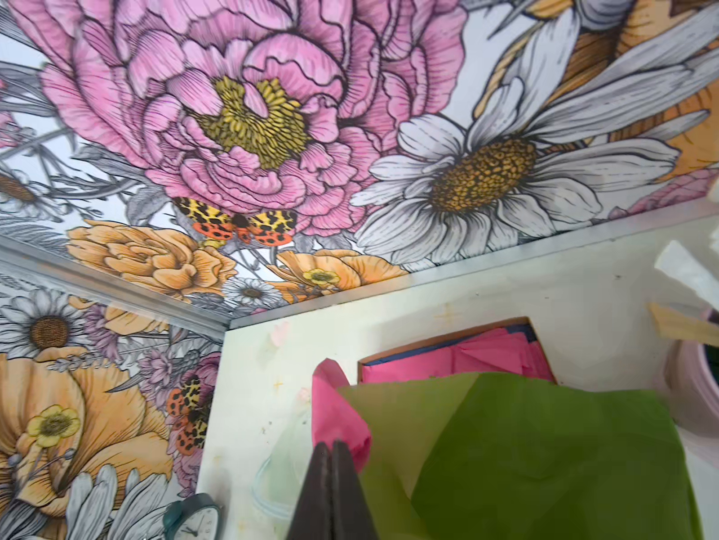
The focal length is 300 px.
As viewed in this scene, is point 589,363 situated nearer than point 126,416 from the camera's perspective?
Yes

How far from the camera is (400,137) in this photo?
28.8 centimetres

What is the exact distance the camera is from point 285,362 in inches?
21.75

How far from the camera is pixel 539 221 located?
0.388 metres

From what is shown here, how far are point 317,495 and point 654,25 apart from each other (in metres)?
0.319

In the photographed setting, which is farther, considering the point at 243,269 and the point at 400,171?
the point at 243,269

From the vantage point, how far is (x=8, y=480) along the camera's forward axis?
38.0cm

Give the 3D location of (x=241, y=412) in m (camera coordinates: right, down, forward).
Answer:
(-0.233, 0.262, 0.563)

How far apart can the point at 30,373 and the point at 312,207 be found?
0.520 m

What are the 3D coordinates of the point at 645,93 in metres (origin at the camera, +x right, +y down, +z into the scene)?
(0.217, -0.126, 0.260)

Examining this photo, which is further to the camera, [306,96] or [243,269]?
[243,269]

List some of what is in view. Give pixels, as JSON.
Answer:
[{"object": "green napkin", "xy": [514, 443]}]

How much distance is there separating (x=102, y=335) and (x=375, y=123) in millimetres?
600

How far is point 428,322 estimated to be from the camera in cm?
43.8

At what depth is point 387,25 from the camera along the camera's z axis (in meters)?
0.212

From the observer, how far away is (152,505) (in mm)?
519

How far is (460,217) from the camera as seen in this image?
1.254 ft
